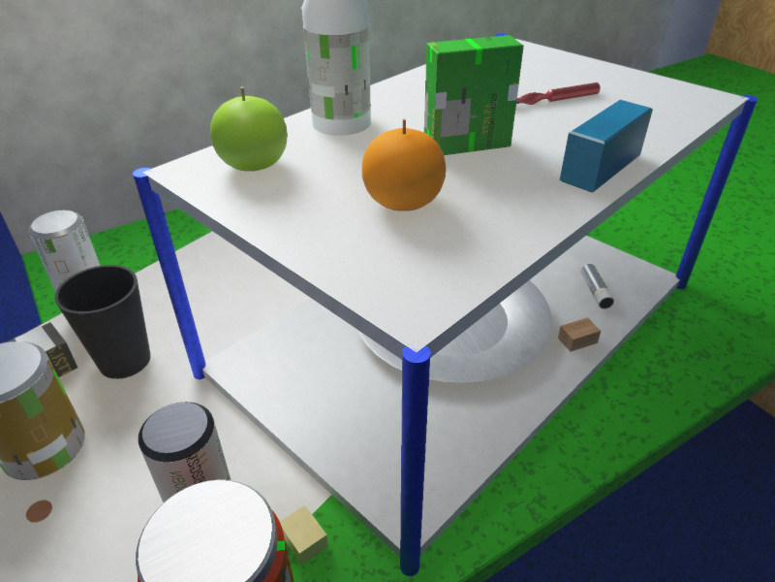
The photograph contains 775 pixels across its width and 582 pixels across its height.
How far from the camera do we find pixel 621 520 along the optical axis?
141.2cm

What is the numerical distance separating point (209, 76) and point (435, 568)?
2.685ft

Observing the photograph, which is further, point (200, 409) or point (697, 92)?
point (697, 92)

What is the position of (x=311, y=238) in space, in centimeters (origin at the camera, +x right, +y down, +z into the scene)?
(-5.3, -3.7, 43.1)

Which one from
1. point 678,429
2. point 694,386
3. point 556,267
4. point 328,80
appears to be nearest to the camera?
point 328,80

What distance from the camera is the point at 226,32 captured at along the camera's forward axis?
0.963m

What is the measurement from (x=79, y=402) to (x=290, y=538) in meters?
0.288

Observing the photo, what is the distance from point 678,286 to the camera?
76.5 centimetres

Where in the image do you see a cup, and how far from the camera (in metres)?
[108, 326], 0.602 metres

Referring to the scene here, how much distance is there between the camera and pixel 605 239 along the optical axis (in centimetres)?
85.4

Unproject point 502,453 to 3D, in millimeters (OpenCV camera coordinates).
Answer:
(105, 149, 563)

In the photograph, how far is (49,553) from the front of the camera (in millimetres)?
506

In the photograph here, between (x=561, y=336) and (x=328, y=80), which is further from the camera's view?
(x=561, y=336)

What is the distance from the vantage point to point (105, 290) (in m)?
0.654

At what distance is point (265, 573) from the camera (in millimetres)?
354

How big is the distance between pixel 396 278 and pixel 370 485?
0.229 meters

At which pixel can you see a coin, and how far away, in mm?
(39, 511), 533 mm

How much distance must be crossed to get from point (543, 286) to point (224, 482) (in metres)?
0.484

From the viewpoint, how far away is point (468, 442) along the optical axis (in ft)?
1.877
